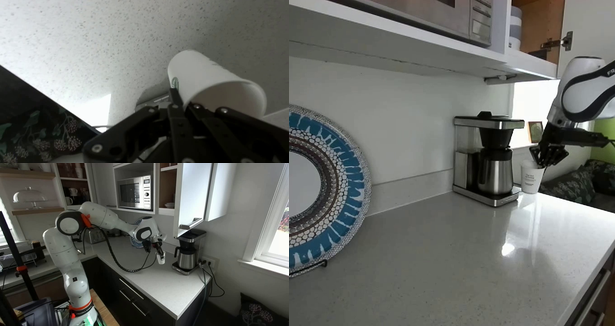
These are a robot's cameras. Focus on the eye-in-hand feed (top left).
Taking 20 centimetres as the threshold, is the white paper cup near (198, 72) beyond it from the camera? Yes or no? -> no
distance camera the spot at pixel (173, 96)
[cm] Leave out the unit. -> 14.7
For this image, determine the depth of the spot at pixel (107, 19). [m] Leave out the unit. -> 0.291
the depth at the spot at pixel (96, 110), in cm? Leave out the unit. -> 43.4
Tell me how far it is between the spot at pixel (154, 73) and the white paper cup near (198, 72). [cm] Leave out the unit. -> 22.7
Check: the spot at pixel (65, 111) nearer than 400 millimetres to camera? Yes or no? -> no
